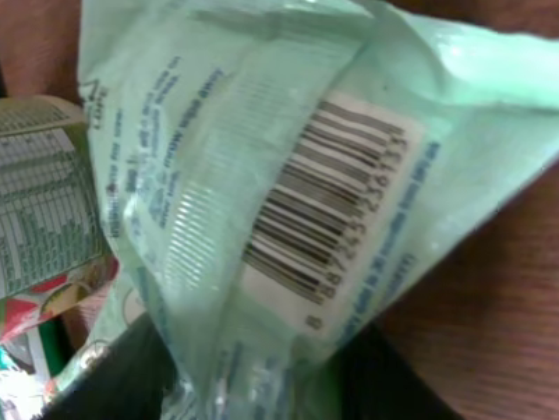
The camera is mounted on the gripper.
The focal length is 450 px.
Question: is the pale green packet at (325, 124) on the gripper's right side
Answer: Yes.

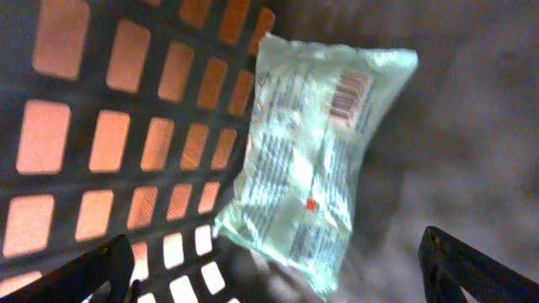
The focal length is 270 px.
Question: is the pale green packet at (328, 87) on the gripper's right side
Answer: Yes.

